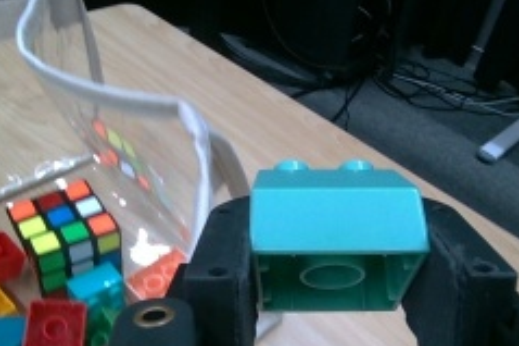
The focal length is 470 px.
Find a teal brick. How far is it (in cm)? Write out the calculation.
Location: (337, 236)
Opposite edges: (250, 236), (428, 236)
Size in pixels = 428 - 250 = 178 px
Actual size ≈ 3.1 cm
Depth = focal length · actual size / size in pixels = 470 · 3.1 / 178 = 8.2 cm
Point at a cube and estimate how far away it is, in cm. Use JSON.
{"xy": [61, 231], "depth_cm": 30.8}
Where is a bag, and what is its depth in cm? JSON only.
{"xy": [53, 70], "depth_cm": 20.2}
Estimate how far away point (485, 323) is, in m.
0.072
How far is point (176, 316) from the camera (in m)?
0.067
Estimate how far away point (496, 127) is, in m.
1.824
